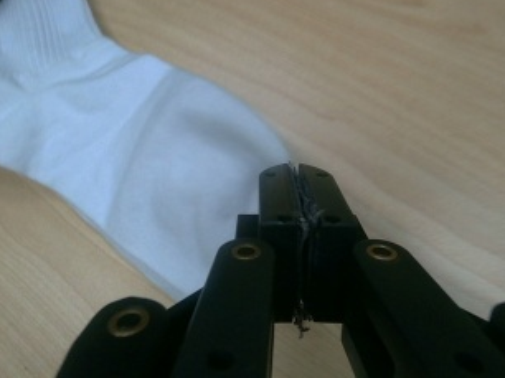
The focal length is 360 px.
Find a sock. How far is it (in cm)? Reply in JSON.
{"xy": [81, 113], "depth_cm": 19.0}
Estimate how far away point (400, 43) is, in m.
0.199
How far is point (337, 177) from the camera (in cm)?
17.4
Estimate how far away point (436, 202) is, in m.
0.167
